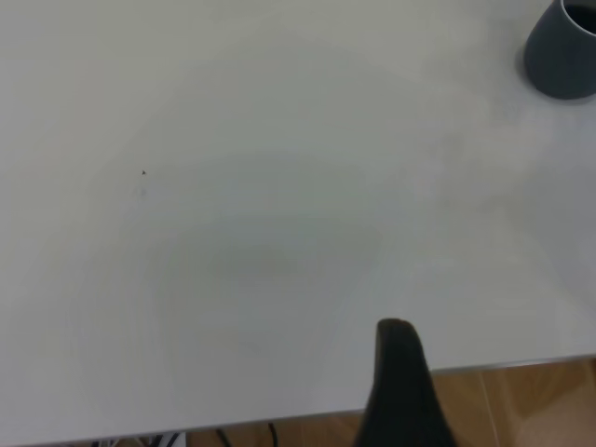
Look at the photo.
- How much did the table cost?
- I can't tell from a photo.
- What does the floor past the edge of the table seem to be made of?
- It looks like wood or a wood-effect material.
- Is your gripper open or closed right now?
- I can't tell for sure, because only one dark finger-like part is clearly in view.
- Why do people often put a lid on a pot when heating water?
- A lid keeps the heat in, so the water boils sooner.
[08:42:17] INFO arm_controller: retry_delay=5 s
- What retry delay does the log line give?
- 5 s
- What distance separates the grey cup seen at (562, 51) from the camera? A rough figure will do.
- 21 inches
